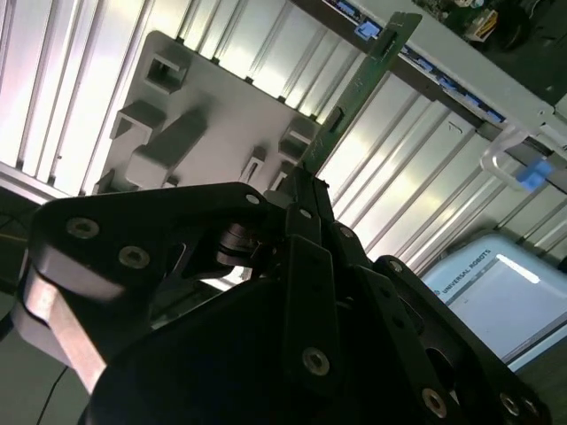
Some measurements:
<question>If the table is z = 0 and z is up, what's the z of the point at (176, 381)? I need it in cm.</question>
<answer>Relative to the table, the height of the point at (176, 381) is 35.3cm.</answer>
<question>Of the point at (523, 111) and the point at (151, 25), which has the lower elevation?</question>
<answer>Of the point at (523, 111) and the point at (151, 25), the point at (151, 25) is lower.</answer>
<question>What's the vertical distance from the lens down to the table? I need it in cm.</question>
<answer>The lens's height over the table is 38.8cm.</answer>
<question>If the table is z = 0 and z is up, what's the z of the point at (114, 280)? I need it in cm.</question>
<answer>The point at (114, 280) is 33.8cm above the table.</answer>
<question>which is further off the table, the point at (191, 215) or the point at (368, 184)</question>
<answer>The one that's higher is the point at (191, 215).</answer>
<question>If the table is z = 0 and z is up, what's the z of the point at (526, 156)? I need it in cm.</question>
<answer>Measured up from the table, the point at (526, 156) is at 14.0cm.</answer>
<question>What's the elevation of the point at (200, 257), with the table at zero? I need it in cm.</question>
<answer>Measured up from the table, the point at (200, 257) is at 30.3cm.</answer>
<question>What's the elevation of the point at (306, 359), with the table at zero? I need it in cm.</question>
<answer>Relative to the table, the height of the point at (306, 359) is 34.6cm.</answer>
